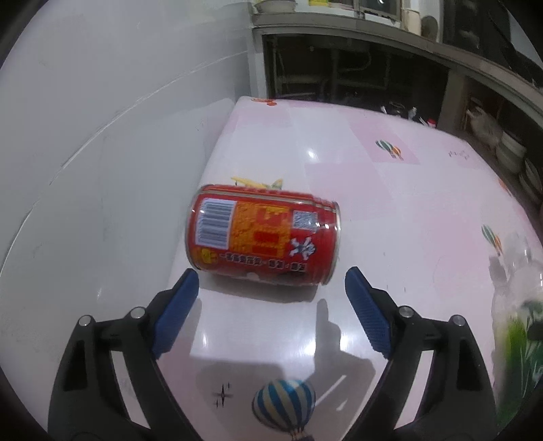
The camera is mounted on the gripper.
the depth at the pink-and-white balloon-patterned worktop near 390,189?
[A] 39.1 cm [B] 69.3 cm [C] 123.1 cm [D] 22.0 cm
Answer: [D] 22.0 cm
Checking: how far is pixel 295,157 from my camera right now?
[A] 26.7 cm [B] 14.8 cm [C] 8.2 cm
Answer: [A] 26.7 cm
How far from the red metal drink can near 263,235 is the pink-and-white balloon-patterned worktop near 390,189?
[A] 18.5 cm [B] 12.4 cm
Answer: [A] 18.5 cm
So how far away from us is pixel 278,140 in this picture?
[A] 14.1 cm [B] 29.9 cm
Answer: [B] 29.9 cm
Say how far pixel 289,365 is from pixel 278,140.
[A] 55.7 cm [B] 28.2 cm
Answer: [B] 28.2 cm
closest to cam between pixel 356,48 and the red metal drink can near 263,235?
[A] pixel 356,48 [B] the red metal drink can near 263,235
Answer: [B] the red metal drink can near 263,235
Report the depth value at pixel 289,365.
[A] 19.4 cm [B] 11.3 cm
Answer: [B] 11.3 cm
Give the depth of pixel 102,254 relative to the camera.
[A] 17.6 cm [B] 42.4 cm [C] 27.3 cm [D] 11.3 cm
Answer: [D] 11.3 cm
